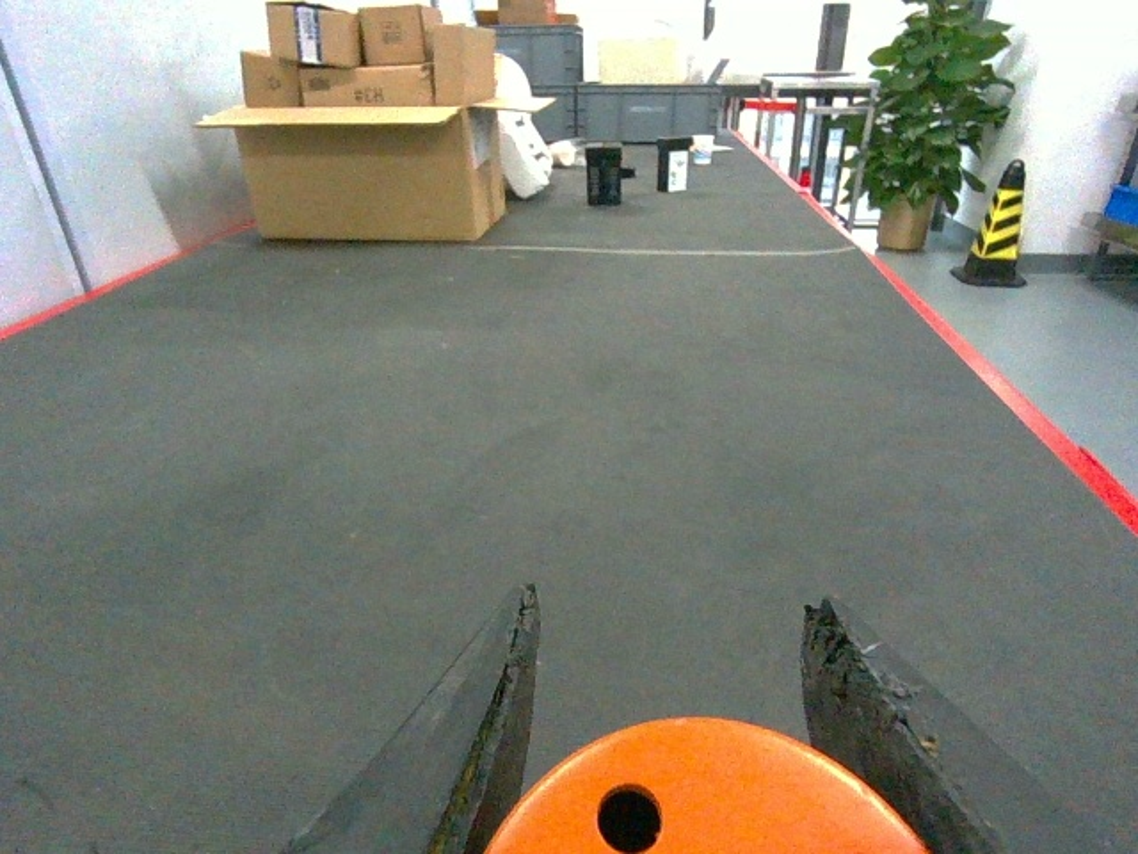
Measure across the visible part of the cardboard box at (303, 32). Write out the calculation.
Actual size ≈ 15.9 cm
Edges: (268, 29), (360, 38)
Apparent size = √((360 − 268)² + (38 − 29)²) = 92 px
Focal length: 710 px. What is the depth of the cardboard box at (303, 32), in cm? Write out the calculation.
Distance = focal length × actual size ÷ apparent size = 710 × 15.9 ÷ 92 = 122.7 cm
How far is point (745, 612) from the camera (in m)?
0.486
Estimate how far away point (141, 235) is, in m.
1.314
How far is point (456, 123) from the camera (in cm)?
132.7
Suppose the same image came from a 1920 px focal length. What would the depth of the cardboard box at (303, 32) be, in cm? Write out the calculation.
Distance = focal length × actual size ÷ apparent size = 1920 × 15.9 ÷ 92 = 331.8 cm
